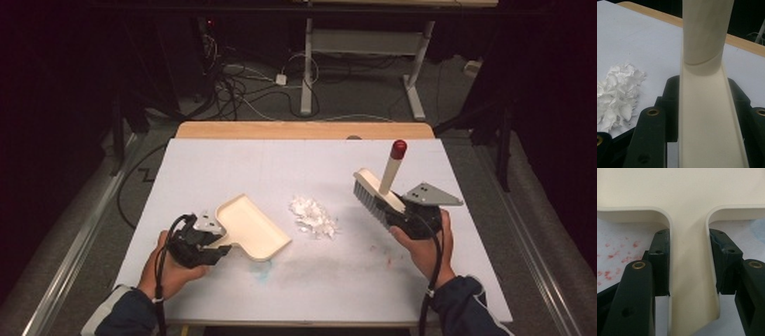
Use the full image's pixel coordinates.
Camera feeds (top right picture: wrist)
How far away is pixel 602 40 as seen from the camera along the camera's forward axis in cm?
35.5

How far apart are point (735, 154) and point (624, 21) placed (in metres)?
0.47

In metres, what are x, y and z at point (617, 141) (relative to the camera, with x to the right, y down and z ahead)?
(-0.027, 0.025, 0.066)

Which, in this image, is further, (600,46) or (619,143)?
(600,46)

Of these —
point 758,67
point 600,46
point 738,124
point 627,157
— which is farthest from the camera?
point 600,46

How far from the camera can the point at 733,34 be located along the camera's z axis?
1730 millimetres

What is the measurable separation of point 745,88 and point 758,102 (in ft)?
0.11

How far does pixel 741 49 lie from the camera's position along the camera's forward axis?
354 mm

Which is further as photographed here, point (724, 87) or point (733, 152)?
point (724, 87)

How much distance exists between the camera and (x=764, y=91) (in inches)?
10.18

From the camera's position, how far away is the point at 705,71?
0.305 feet

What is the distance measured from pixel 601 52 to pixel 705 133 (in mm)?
319

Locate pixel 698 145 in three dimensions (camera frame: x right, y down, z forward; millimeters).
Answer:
(7, 26, 65)

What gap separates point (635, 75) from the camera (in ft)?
0.90

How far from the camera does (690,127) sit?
0.07 metres

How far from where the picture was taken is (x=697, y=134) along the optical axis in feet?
0.23

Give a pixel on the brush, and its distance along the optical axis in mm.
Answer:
[707,105], 79 mm
